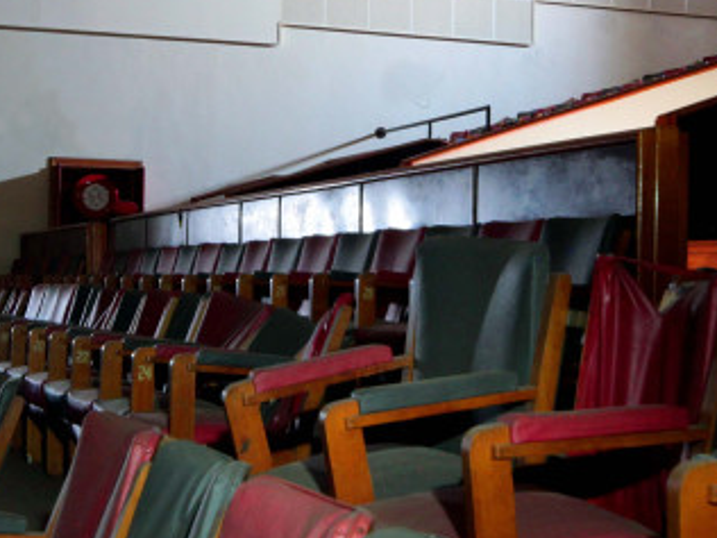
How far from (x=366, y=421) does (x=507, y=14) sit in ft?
23.0

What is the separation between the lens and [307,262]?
3460 millimetres

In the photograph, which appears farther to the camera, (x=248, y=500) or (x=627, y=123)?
(x=627, y=123)

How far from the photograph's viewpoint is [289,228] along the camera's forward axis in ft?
14.2

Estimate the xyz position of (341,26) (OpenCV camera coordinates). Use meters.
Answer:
(-0.11, -1.57, 7.83)

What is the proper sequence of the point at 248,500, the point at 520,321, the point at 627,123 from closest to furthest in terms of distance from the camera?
the point at 248,500, the point at 520,321, the point at 627,123

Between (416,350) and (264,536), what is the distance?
0.95 meters

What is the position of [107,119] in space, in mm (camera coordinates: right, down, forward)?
(-1565, -934, 7523)

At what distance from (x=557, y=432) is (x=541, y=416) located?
0.03 meters

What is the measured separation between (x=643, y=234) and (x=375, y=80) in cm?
598

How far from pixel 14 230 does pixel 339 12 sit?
248 centimetres

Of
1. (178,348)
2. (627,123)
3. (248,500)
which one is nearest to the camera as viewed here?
(248,500)

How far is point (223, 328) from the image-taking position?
2768mm

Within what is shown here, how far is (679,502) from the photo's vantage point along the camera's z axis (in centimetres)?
99

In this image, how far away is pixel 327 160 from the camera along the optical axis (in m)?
7.89

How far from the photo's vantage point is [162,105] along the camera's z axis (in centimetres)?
760

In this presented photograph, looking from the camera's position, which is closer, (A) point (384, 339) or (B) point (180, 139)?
(A) point (384, 339)

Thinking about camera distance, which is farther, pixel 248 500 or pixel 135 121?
pixel 135 121

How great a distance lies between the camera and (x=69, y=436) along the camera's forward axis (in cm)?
290

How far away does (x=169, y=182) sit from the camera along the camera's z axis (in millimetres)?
7647

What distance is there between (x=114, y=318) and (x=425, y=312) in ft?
5.94

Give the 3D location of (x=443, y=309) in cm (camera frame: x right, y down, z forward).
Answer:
(13, 6, 189)

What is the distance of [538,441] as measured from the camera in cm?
125
